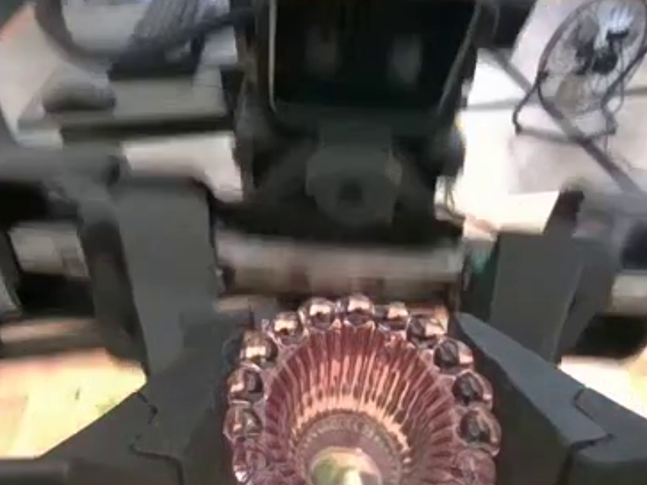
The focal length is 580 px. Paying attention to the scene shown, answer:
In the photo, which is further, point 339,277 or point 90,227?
point 339,277

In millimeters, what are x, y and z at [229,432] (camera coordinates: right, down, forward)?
(-13, 26, 77)

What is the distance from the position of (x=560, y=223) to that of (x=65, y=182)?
116 millimetres

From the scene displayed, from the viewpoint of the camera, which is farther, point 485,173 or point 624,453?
point 485,173

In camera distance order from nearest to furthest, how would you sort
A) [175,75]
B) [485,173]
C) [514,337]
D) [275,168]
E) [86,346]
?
[514,337], [275,168], [86,346], [175,75], [485,173]

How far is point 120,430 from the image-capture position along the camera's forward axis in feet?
0.201

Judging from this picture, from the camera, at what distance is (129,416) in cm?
6.5

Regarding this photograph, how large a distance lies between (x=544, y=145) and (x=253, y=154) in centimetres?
265.5

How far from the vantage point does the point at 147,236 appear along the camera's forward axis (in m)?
0.123

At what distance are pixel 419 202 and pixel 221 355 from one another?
0.255 ft

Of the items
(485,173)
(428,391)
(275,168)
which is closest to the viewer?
(428,391)

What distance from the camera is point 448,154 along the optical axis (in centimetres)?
14.9

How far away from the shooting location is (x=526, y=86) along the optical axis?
9.984 feet

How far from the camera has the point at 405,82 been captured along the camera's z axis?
13.5 centimetres

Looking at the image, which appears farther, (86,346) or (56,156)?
(86,346)

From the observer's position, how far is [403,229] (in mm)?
149

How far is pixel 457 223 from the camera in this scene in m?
0.151

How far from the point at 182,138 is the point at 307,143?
84.9cm

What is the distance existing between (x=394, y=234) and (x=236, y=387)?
7.9cm

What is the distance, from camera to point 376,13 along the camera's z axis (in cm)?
12.2

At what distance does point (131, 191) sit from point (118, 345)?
47mm

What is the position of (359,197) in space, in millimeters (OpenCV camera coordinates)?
(8, -11, 140)

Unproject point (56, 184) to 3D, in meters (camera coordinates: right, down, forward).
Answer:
(-0.063, -0.014, 0.133)
